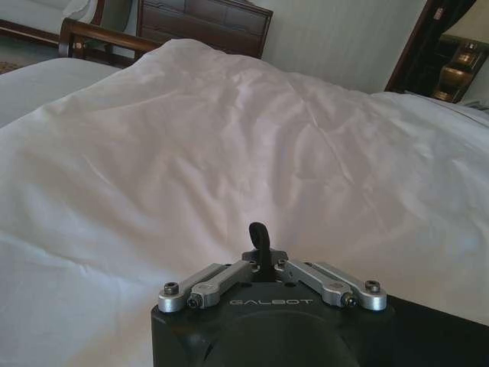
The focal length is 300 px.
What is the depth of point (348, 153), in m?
0.59
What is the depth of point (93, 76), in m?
1.18
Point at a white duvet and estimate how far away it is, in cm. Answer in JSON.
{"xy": [136, 180], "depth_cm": 32.1}
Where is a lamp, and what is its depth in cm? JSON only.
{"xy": [469, 30], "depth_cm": 201.4}
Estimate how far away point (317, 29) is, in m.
3.17
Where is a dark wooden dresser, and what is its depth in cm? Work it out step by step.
Position in the image: (231, 26)
Edge pixels: (138, 10), (266, 31)
Span in the image = √((266 - 138)² + (31 - 10)²) = 130 px
Real span ≈ 113.3 cm
Depth = focal length × real span / span in the image = 300 × 113.3 / 130 = 261.5 cm
